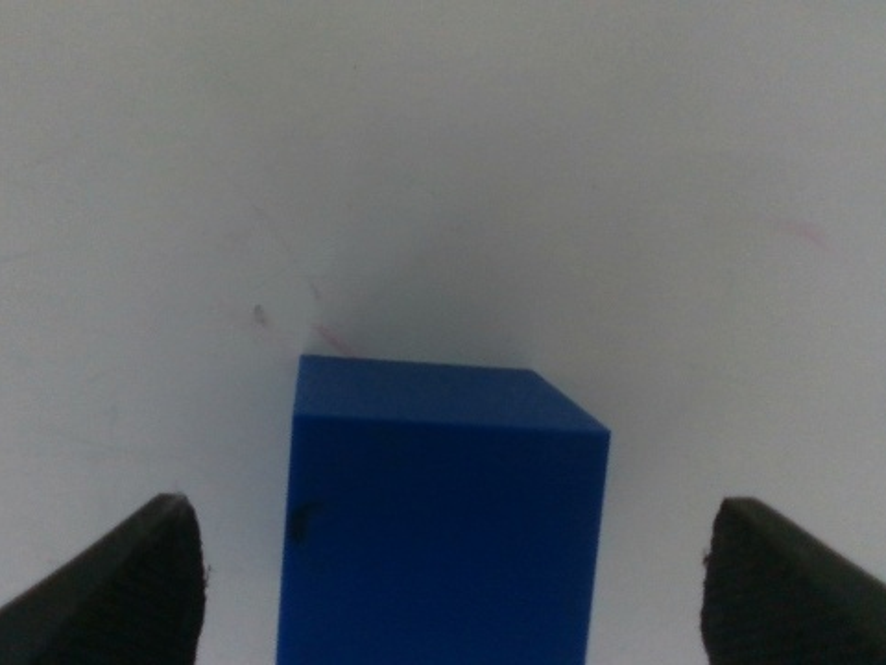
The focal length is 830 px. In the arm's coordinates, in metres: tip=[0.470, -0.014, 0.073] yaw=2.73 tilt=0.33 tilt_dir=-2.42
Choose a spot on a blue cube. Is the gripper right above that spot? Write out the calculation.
Blue cube: pixel (440, 508)
Spot straight below the gripper: (440, 544)
Gap right in the image ~ 0.000 m
Gap up in the image ~ 0.005 m
Image right, in the arm's axes = (cos(yaw), sin(yaw)) = (cos(2.73), sin(2.73)) = (-0.916, 0.400)
Image up, in the arm's axes = (-sin(yaw), cos(yaw)) = (-0.400, -0.916)
Move = gap right * image right + gap up * image up = 0.000 * (-0.916, 0.400) + 0.005 * (-0.400, -0.916) = (-0.002, -0.005) m
Target = tip + move = (0.470, -0.014) + (-0.002, -0.005) = (0.468, -0.019) m
Distance to move = sqrt((-0.002)**2 + (-0.005)**2) = 0.005 m
Lined up (within 0.02 m)? 0.005 < 0.02, so yes
